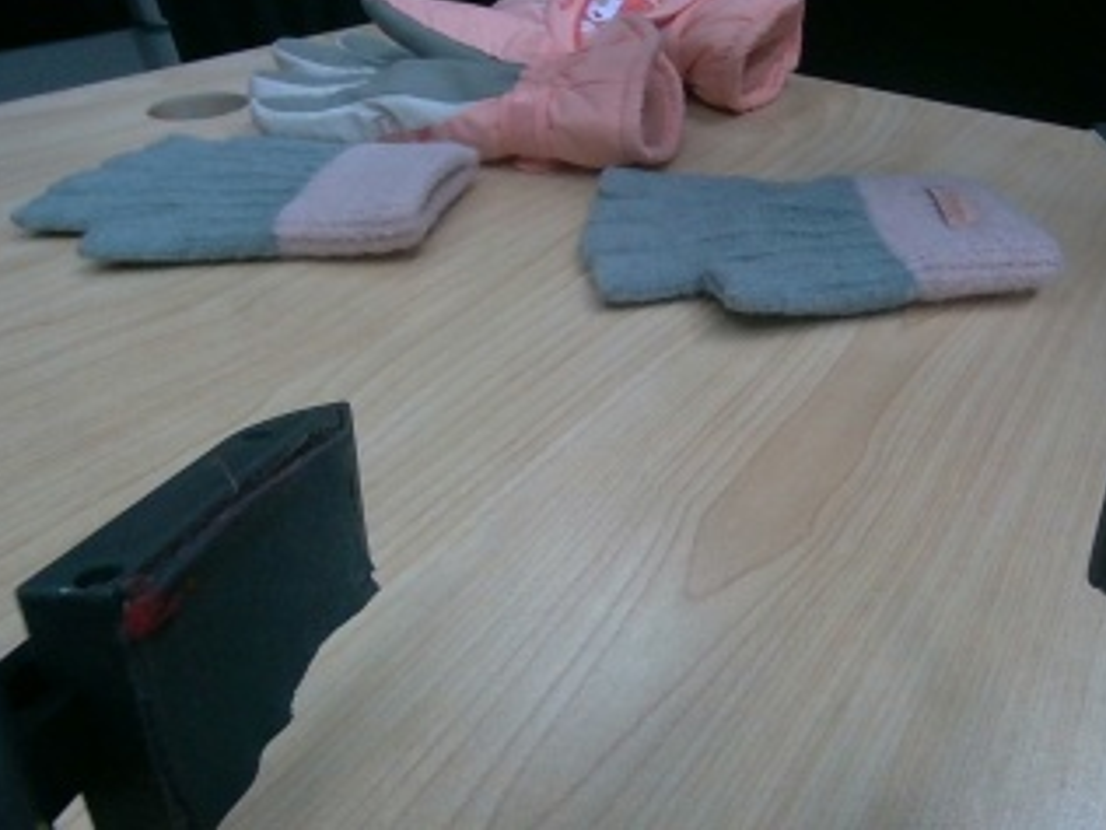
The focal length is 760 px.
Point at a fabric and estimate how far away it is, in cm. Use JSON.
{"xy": [582, 110], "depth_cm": 31.1}
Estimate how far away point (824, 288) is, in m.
0.240
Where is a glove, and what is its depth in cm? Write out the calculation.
Position in the image: (841, 243)
Edge pixels: (586, 239), (1058, 249)
Size in the image = √((1058 - 586)² + (249 - 239)²) = 472 px
True size ≈ 16.1 cm
Distance from the camera = focal length · true size / size in the image = 760 · 16.1 / 472 = 25.9 cm
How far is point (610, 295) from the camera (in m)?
0.246
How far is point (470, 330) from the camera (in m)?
0.236
